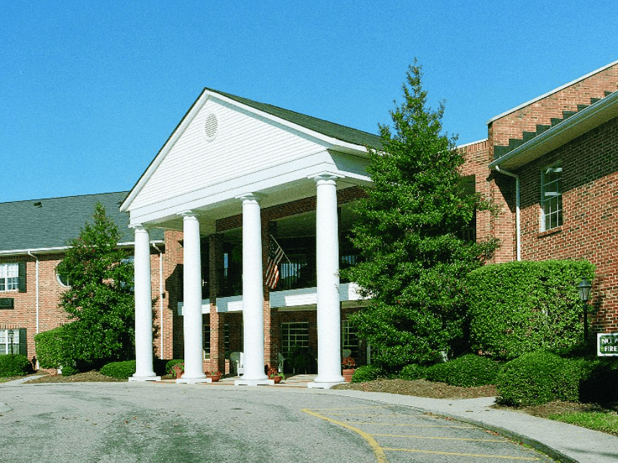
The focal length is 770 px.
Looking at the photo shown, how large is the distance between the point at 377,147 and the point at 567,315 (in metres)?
8.76

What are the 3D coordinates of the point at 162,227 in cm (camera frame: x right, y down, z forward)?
(-636, -17, 3346)

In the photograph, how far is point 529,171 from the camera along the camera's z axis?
2205 cm

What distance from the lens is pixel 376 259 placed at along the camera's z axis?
21657 mm

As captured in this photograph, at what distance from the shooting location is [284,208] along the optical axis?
98.4 feet

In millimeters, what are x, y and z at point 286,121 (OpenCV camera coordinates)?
(-725, -3572, 24954)

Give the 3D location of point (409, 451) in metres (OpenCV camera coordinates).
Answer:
(1.30, 2.86, 9.93)

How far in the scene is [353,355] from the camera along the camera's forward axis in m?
32.5

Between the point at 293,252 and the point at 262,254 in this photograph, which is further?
the point at 293,252

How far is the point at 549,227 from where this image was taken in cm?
2121

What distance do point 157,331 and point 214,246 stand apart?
5.52 meters

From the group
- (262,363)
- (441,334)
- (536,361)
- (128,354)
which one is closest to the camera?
(536,361)

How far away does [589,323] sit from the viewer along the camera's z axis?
60.8 ft

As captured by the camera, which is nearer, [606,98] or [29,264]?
[606,98]

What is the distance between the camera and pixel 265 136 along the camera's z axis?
1027 inches

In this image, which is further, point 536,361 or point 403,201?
point 403,201

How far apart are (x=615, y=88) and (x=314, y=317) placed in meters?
16.4

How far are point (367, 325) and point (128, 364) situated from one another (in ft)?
46.2

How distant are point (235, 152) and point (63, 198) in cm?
2195

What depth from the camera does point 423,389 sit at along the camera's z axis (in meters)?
18.6

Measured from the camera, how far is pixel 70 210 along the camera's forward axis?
4381cm

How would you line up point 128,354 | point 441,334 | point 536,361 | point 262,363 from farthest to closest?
1. point 128,354
2. point 262,363
3. point 441,334
4. point 536,361

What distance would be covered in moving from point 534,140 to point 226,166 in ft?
39.0
